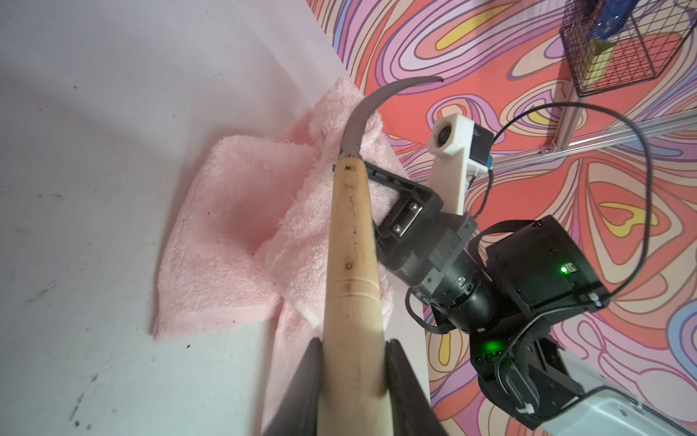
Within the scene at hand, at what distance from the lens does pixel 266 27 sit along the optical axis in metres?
0.29

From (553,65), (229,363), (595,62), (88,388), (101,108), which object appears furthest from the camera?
(553,65)

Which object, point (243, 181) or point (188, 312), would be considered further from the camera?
point (243, 181)

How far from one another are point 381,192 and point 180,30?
0.20 m

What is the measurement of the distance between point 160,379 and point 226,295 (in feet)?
0.20

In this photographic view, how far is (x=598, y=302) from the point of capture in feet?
0.60

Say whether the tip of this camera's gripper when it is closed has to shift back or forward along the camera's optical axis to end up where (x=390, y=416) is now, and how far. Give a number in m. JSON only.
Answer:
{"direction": "back", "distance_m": 0.022}

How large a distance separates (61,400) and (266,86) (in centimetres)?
27.5

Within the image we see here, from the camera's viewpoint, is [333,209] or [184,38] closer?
[333,209]

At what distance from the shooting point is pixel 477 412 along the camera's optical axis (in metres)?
0.63

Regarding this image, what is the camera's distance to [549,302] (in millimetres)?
199

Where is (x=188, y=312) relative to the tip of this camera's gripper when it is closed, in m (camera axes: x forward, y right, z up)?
(0.074, -0.112, -0.013)

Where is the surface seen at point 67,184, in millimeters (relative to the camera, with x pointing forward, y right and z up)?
(128, -148, 14)

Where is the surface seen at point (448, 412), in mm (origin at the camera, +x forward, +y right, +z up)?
(659, 267, -502)

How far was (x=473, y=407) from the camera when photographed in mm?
637

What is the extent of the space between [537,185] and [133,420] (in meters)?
0.96

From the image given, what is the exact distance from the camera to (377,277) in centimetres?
11.2

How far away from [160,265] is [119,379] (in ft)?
0.19

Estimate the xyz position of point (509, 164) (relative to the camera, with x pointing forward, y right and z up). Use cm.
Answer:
(79.4, 52.1, 15.3)

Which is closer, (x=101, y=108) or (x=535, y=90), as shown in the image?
(x=101, y=108)

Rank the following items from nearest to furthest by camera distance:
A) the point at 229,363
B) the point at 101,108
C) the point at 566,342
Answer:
the point at 101,108, the point at 229,363, the point at 566,342

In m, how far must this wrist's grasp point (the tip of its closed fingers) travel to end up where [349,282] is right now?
0.03

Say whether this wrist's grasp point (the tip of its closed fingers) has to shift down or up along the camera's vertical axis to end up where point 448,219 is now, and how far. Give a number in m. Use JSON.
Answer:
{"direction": "up", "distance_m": 0.047}

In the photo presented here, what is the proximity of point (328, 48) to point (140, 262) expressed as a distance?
43.6 centimetres

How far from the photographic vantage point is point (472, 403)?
0.64 m

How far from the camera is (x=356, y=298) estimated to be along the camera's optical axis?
0.326 feet

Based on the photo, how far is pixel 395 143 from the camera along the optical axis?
0.76 metres
